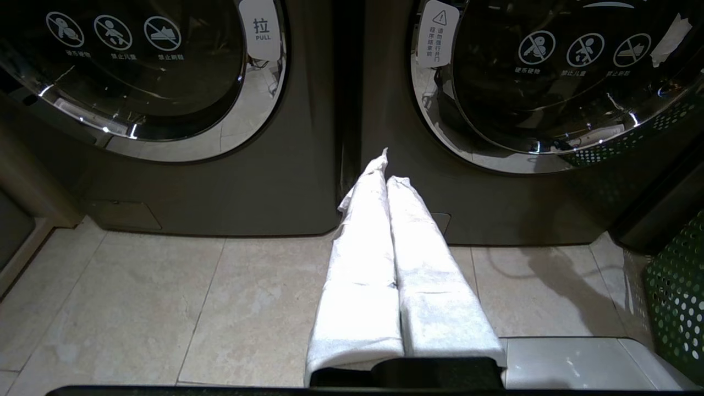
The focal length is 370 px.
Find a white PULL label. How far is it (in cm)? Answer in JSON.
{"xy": [429, 48], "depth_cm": 57.1}
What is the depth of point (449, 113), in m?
0.66
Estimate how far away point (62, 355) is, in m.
0.81
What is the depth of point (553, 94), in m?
0.64
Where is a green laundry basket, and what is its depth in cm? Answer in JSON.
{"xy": [675, 268], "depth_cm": 81.6}
